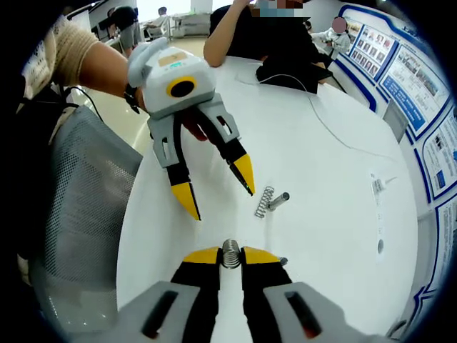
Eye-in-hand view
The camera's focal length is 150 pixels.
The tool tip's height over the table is 93 millimeters.
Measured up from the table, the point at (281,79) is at 21 millimeters.
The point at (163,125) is 110 millimeters above the table.
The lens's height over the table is 231 millimeters.
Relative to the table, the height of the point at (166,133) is 106 millimeters.
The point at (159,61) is 184 millimeters above the table.
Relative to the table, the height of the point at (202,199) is 0 millimeters.
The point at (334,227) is 0 millimeters above the table.
